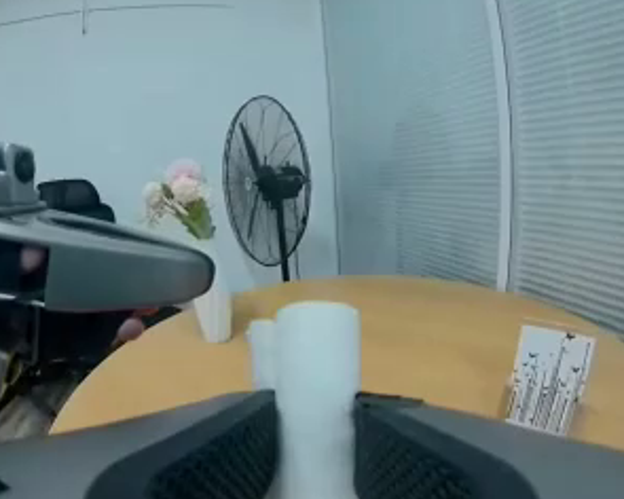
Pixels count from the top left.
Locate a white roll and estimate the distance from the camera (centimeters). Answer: column 316, row 421, 10.6 cm
